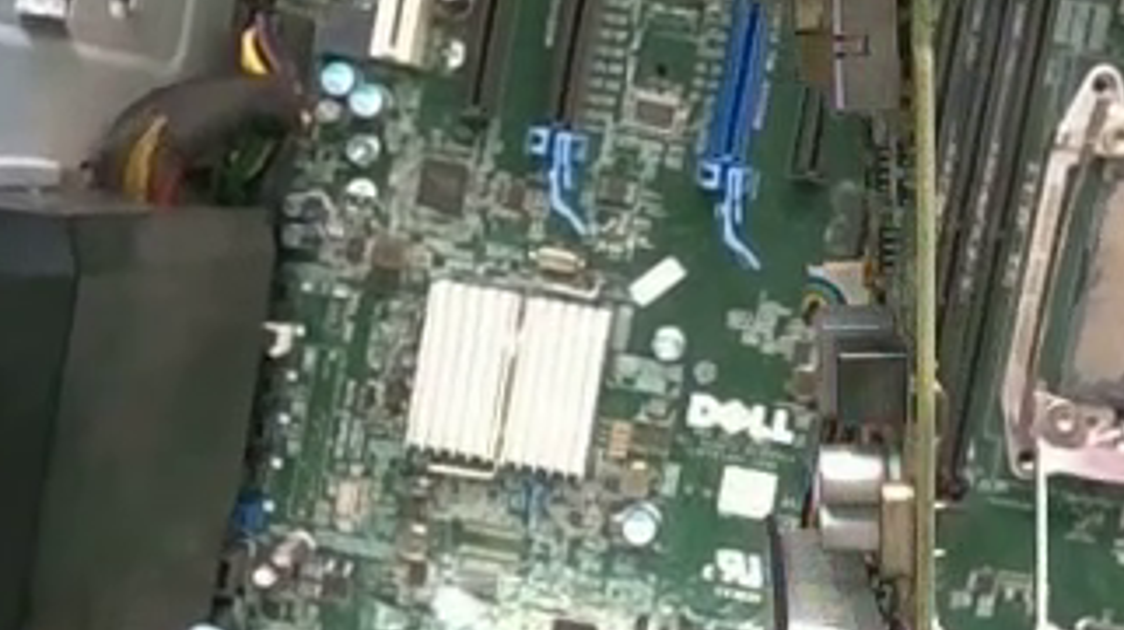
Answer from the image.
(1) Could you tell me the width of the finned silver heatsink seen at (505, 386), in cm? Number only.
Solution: 4.3
